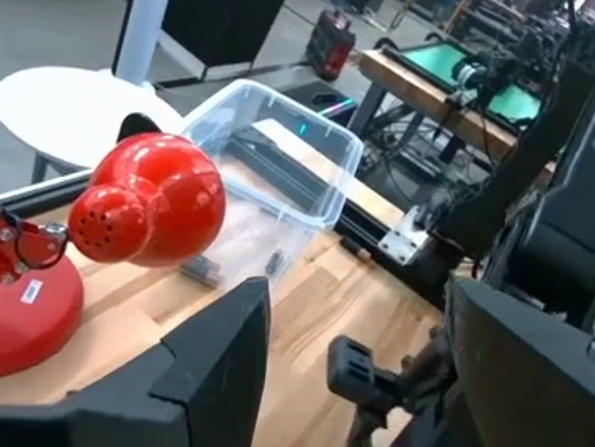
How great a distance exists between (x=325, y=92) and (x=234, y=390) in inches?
87.31

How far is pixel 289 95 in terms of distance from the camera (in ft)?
6.65

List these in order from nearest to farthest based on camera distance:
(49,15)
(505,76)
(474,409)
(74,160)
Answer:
(474,409), (74,160), (505,76), (49,15)

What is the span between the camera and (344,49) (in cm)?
393.8

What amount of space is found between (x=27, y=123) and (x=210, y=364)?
42.71 inches

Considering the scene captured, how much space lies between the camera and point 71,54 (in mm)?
2696

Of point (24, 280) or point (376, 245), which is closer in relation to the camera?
point (24, 280)

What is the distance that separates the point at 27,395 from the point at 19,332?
49 mm

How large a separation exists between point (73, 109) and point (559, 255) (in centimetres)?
103.7

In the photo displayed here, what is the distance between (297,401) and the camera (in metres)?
0.50

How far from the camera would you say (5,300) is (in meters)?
0.43

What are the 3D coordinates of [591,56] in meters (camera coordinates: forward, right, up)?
(0.448, 0.267, 0.152)

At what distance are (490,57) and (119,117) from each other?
3.754 feet

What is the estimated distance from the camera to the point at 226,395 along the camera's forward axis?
2.85 inches

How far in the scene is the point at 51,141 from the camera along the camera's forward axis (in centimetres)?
99.1

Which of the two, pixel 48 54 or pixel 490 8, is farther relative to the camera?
pixel 490 8

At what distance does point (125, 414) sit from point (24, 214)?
0.56 metres

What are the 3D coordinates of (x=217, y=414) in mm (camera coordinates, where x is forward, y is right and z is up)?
(68, -11, -25)

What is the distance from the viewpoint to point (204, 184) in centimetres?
44.3

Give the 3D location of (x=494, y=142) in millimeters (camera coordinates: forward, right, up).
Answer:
(1632, 642, 262)

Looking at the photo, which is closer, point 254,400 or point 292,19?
point 254,400

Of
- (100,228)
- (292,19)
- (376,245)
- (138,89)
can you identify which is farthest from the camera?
(292,19)

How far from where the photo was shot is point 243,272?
0.56m
